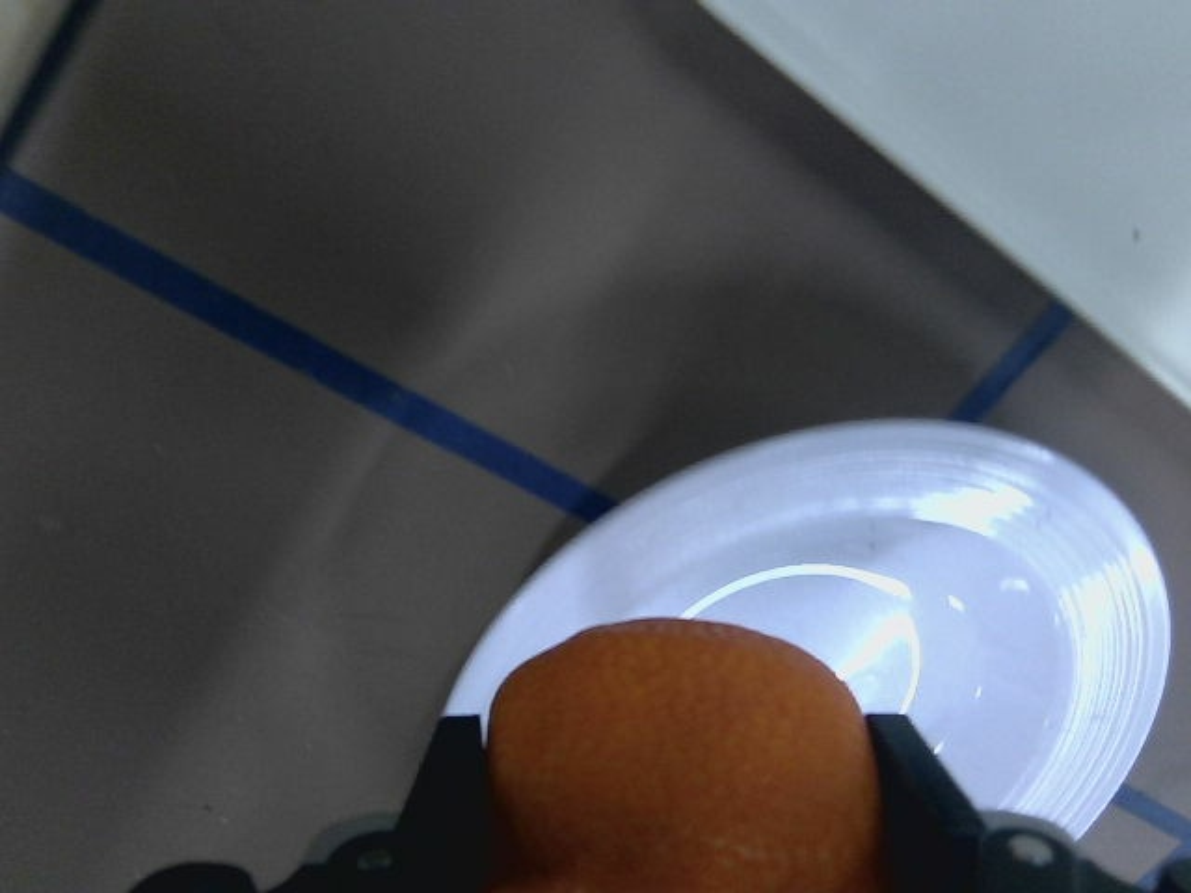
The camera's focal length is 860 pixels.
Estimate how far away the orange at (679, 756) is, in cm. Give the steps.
True size ≈ 6.1 cm
Edge pixels: (490, 756), (871, 756)
Size in pixels = 871 - 490 = 381 px
Depth = focal length × true size / size in pixels = 860 × 6.1 / 381 = 13.8 cm
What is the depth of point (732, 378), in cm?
21.9
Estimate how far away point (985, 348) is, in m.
0.230
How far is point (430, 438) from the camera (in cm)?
21.3
